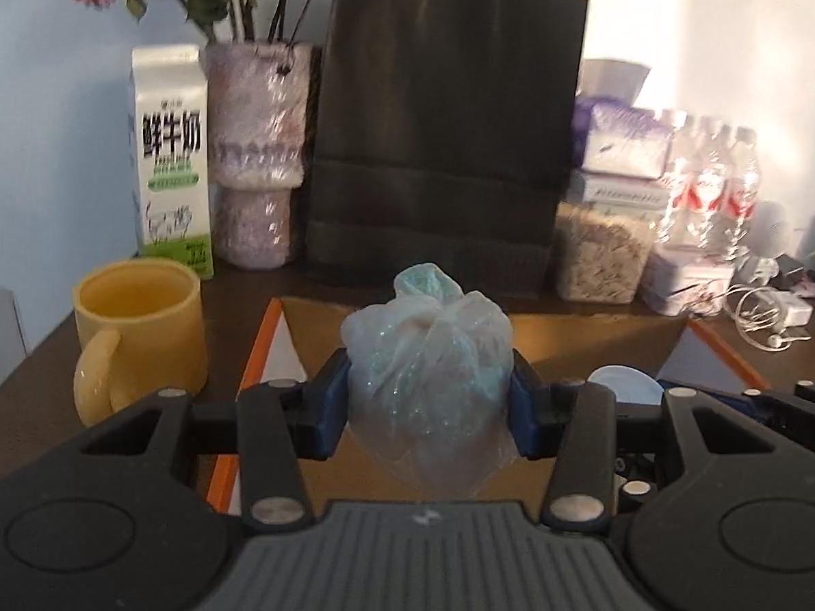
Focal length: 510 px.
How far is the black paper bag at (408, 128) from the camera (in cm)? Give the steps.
Physical span: about 25.5 cm
Endpoints: (315, 117), (571, 149)
Apparent span = sqrt((571 - 315)^2 + (149 - 117)^2) = 258 px
Depth = focal length * physical span / apparent span = 510 * 25.5 / 258 = 50.4 cm
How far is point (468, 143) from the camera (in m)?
0.495
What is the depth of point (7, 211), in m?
0.602
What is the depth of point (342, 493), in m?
0.268
